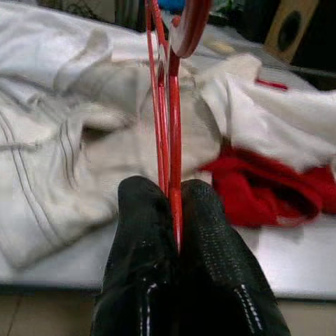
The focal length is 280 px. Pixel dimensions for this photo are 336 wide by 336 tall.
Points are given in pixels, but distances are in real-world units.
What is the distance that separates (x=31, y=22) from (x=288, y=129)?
0.30 m

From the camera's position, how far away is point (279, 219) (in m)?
0.25

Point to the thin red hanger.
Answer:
[165,120]

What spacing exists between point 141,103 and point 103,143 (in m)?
0.08

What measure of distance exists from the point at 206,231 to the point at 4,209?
15.4 cm

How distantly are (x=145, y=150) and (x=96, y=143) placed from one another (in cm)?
4.5

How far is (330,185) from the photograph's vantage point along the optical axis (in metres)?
0.27

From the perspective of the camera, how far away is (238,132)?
0.910ft

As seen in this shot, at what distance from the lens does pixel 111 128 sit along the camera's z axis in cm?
24.8

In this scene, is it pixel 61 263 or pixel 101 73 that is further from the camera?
pixel 101 73

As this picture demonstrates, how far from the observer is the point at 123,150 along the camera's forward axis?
0.799 ft

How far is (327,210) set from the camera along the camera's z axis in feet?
0.93

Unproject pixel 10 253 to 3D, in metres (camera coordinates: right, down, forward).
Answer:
(-0.088, 0.048, 0.153)

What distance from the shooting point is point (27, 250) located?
0.16m

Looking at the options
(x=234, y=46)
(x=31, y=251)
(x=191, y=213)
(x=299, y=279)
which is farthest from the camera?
(x=234, y=46)

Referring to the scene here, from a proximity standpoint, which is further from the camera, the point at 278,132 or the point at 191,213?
the point at 278,132

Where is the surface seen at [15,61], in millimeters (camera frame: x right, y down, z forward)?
(-166, -116, 295)

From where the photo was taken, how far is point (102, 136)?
241 millimetres
